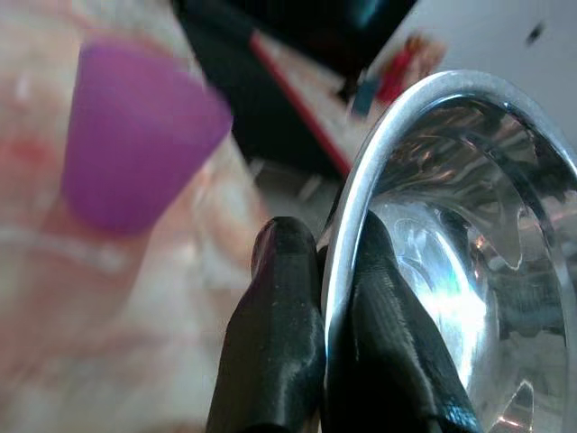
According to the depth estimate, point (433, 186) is 14.5 cm from the camera.
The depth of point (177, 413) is 14.9 cm.
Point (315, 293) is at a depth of 6.5 cm.
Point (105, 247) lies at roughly 18.8 cm from the camera.
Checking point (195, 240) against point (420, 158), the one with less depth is point (420, 158).
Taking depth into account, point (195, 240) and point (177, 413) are 10.2 cm apart.
